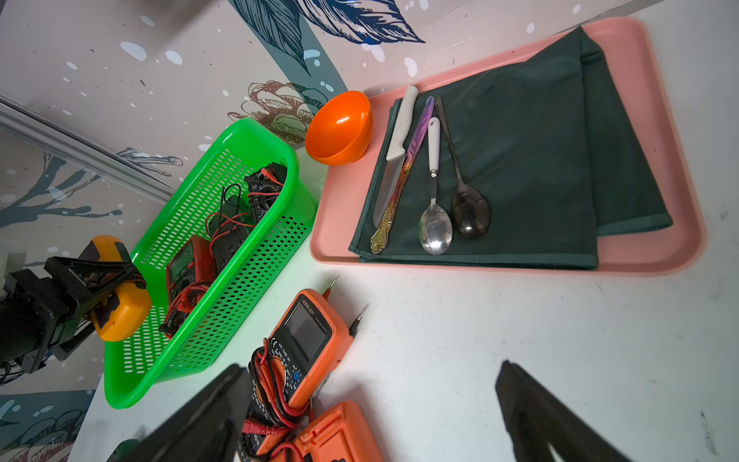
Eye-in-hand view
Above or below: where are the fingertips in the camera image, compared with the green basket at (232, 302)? below
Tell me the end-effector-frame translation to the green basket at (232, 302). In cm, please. left by 18.9 centimetres, down by 15.1 centimetres, forward by 20.7 centimetres
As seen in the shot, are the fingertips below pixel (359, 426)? no
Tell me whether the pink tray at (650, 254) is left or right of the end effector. right
